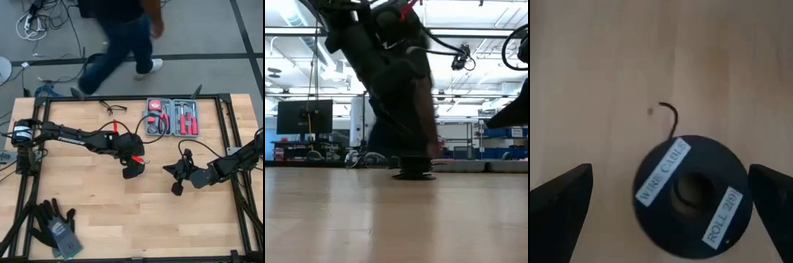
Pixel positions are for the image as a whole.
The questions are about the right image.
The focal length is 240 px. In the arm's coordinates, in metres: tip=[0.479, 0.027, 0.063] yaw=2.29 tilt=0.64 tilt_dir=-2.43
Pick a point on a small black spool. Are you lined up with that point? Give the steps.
Small black spool: pixel (694, 196)
Spot straight below the gripper: (666, 179)
Error right in the image: about 0.016 m
Error up in the image: about -0.009 m
Image right, in the arm's axes = (cos(yaw), sin(yaw)) = (cos(2.29), sin(2.29)) = (-0.659, 0.752)
Image up, in the arm's axes = (-sin(yaw), cos(yaw)) = (-0.752, -0.659)
Move = error right * image right + error up * image up = 0.016 * (-0.659, 0.752) + (-0.009) * (-0.752, -0.659) = (-0.004, 0.018) m
Goal = tip + move = (0.479, 0.027) + (-0.004, 0.018) = (0.475, 0.045) m
Distance to move = sqrt((-0.004)^2 + 0.018^2) = 0.018 m
Lined up (within 0.02 m)? 0.018 < 0.02, so yes
